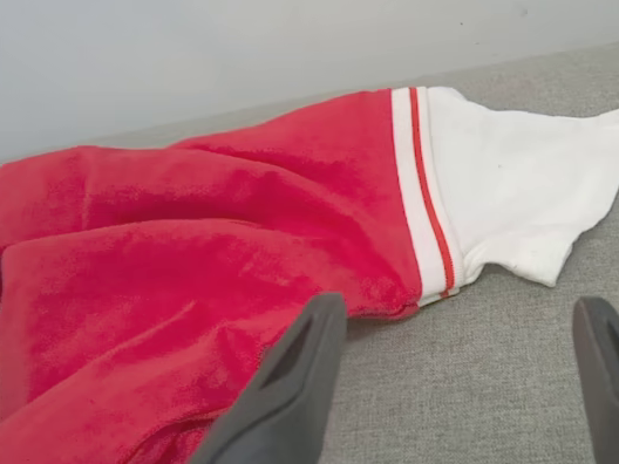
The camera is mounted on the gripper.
Query: Between the spot at x=582, y=67 and the spot at x=266, y=225, which is nearer the lens? Tell me briefly.
Result: The spot at x=266, y=225, it seems.
Query: Please tell me the depth of the spot at x=320, y=250 as seen from the camera. Report lengths in millimeters. Tell me briefly.
Result: It's about 241 mm away.
Query: Along the viewing direction, how far away is the spot at x=321, y=217? Report lengths in millimeters. Tell me briefly.
Result: 252 mm or so.
